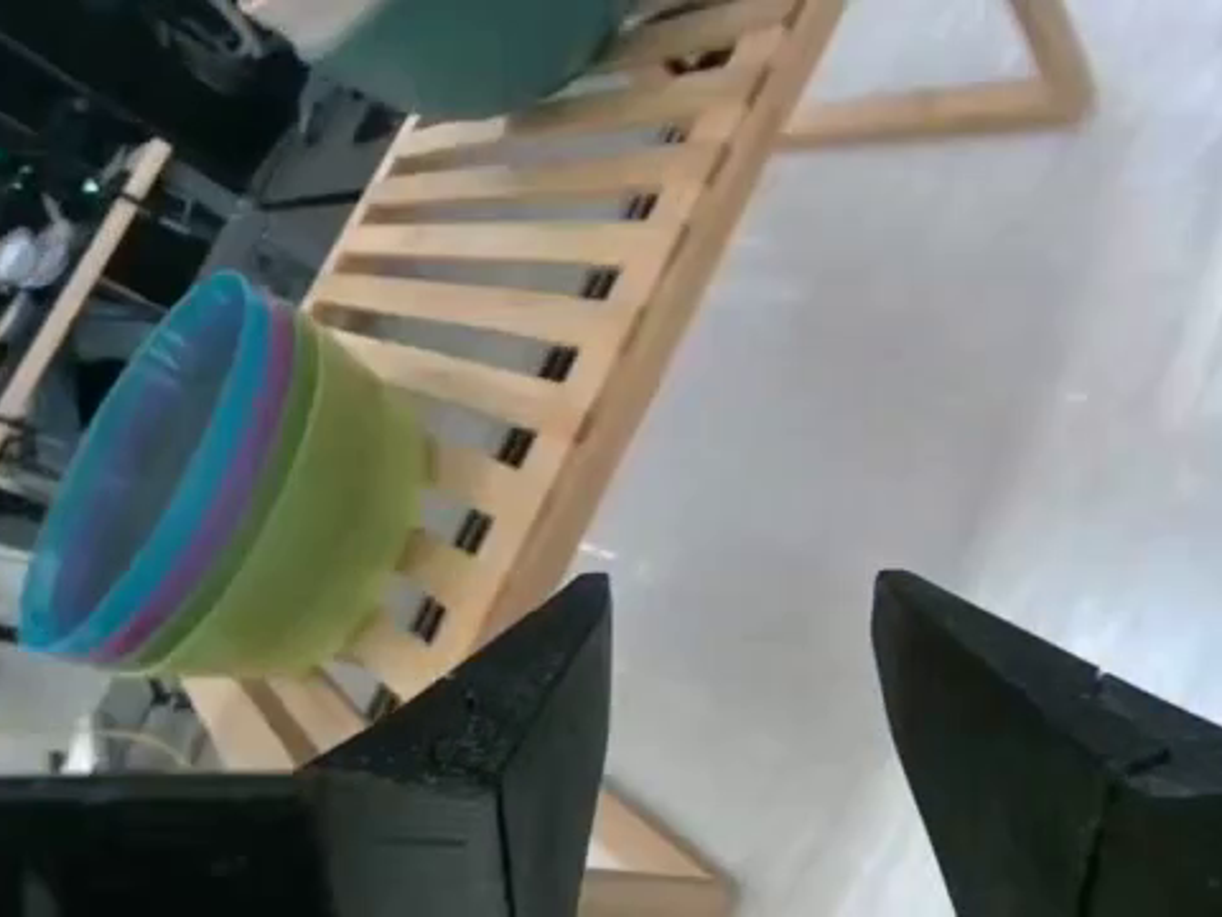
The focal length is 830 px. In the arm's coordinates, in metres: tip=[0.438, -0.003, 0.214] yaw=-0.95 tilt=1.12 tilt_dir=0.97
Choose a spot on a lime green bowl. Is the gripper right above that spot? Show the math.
Lime green bowl: pixel (306, 589)
Spot straight below the gripper: (1115, 887)
Error right in the image: about -0.150 m
Error up in the image: about 0.060 m
Image right, in the arm's axes = (cos(yaw), sin(yaw)) = (cos(-0.95), sin(-0.95)) = (0.582, -0.813)
Image up, in the arm's axes = (-sin(yaw), cos(yaw)) = (0.813, 0.582)
Move = error right * image right + error up * image up = -0.150 * (0.582, -0.813) + 0.060 * (0.813, 0.582) = (-0.039, 0.157) m
New position = tip + move = (0.438, -0.003) + (-0.039, 0.157) = (0.399, 0.154) m
Length of the move = sqrt((-0.039)^2 + 0.157^2) = 0.162 m
Lined up (within 0.02 m)? 0.162 >= 0.02, so no
